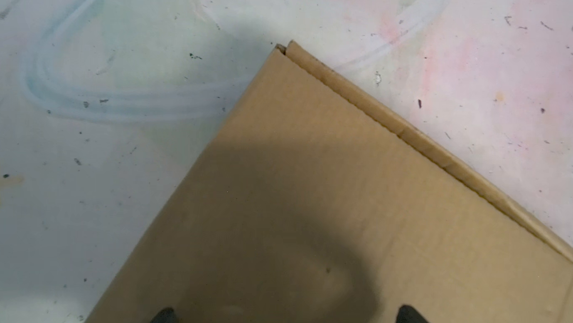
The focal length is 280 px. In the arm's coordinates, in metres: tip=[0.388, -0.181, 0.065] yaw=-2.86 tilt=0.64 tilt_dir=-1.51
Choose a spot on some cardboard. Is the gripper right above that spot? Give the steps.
Cardboard: at (325, 220)
Where the gripper would land: (281, 316)
Offset right in the image: about 0.016 m
Offset up in the image: about 0.031 m
Image right, in the arm's axes = (cos(yaw), sin(yaw)) = (cos(-2.86), sin(-2.86)) = (-0.961, -0.278)
Image up, in the arm's axes = (-sin(yaw), cos(yaw)) = (0.278, -0.961)
Move = offset right * image right + offset up * image up = 0.016 * (-0.961, -0.278) + 0.031 * (0.278, -0.961) = (-0.007, -0.034) m
Target = tip + move = (0.388, -0.181) + (-0.007, -0.034) = (0.381, -0.215) m
Length of the move = sqrt((-0.007)^2 + (-0.034)^2) = 0.035 m
Lined up (within 0.02 m)? 0.035 >= 0.02, so no
